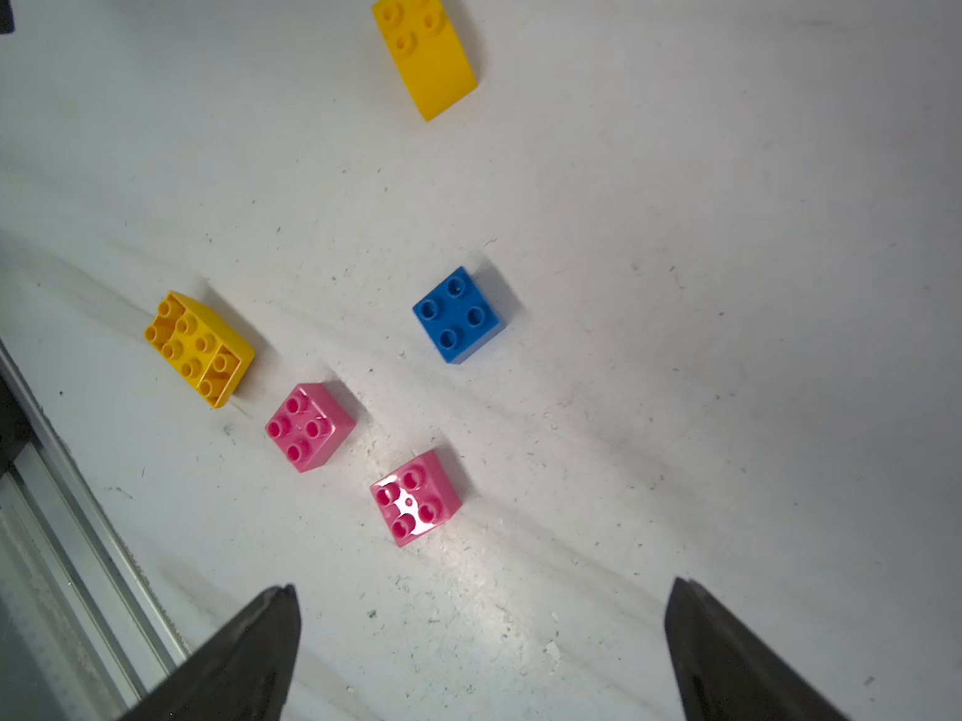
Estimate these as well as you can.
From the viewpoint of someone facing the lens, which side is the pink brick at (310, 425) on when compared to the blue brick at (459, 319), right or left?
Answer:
right
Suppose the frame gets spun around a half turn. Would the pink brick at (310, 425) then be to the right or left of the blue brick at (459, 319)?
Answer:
right
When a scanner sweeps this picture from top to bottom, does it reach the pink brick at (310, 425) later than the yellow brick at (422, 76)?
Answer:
yes
